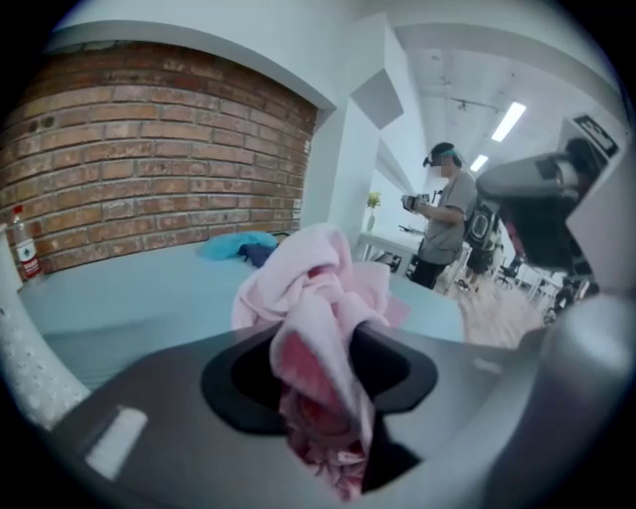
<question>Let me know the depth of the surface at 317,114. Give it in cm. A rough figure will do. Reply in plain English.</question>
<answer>Depth: 64 cm.</answer>
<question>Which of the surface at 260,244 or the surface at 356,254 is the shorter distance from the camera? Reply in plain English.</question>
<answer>It looks like the surface at 260,244 is nearer.</answer>
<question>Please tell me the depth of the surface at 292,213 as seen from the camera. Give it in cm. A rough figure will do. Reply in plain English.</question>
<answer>The depth is 79 cm.</answer>
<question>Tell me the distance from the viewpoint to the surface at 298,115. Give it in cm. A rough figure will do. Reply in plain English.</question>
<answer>It's about 58 cm away.</answer>
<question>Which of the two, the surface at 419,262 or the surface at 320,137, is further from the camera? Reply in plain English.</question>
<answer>The surface at 419,262 is farther.</answer>
